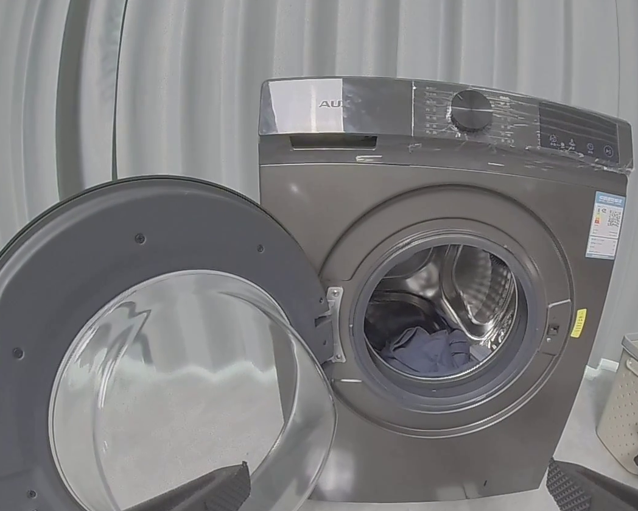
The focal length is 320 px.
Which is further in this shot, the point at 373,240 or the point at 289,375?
the point at 373,240

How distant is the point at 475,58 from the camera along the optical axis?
868 mm

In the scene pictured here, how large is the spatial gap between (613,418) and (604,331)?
0.511m

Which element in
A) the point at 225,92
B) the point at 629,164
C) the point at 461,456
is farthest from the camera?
the point at 225,92

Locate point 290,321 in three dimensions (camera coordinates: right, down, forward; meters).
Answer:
(-0.038, 0.084, 0.403)

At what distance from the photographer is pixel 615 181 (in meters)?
0.369

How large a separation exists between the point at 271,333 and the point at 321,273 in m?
0.154

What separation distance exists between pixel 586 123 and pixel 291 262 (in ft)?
1.594

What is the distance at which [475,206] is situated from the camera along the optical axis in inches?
17.07

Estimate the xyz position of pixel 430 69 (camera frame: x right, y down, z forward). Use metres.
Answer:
(0.311, -0.583, 0.872)

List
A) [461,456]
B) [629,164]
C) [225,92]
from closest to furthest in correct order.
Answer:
1. [629,164]
2. [461,456]
3. [225,92]

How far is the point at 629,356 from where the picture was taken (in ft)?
1.802

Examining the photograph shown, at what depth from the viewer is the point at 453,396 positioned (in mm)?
504

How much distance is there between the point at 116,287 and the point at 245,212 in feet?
0.471

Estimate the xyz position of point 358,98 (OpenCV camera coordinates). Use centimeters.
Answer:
(4.8, -21.8, 42.4)

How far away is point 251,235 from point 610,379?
1.472 metres

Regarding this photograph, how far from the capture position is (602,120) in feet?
1.183

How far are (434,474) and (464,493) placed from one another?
11.1cm

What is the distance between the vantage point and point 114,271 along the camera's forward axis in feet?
0.798

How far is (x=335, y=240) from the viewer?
1.554ft

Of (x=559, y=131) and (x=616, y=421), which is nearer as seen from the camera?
(x=559, y=131)

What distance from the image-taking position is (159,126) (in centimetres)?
105.1
